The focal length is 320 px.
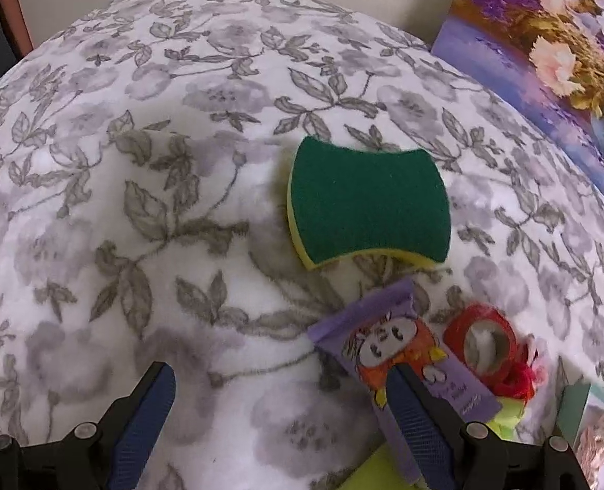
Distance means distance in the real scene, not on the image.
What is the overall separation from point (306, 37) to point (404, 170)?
23.5 centimetres

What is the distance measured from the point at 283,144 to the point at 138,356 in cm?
17.6

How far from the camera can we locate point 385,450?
144 millimetres

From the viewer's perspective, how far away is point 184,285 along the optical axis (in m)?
0.17

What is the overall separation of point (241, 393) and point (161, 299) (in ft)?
0.23

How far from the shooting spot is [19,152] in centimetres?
19.9

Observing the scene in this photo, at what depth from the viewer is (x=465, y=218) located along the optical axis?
9.06 inches

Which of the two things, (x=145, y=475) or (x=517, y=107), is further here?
(x=517, y=107)

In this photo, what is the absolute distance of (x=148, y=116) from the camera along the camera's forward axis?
230 mm

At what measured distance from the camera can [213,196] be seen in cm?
20.2

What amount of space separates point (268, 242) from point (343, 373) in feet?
0.30

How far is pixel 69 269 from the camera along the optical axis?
0.543 ft

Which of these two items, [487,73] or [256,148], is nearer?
[256,148]

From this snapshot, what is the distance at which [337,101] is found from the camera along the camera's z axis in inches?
10.39

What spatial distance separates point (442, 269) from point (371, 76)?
0.21 m

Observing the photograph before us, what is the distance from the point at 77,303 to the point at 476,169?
13.07 inches

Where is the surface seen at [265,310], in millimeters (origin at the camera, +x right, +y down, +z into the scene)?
(-21, 37, 176)

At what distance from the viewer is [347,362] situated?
15.5 centimetres

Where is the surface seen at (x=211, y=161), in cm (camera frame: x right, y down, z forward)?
(-6.0, -5.8, 20.6)

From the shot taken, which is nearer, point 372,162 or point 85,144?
point 372,162

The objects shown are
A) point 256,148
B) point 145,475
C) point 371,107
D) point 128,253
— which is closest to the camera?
point 145,475

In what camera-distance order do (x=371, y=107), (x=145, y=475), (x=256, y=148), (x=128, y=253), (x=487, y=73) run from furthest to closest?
(x=487, y=73), (x=371, y=107), (x=256, y=148), (x=128, y=253), (x=145, y=475)

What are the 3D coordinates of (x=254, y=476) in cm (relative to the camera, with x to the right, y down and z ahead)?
(-2.4, 12.3, 13.5)
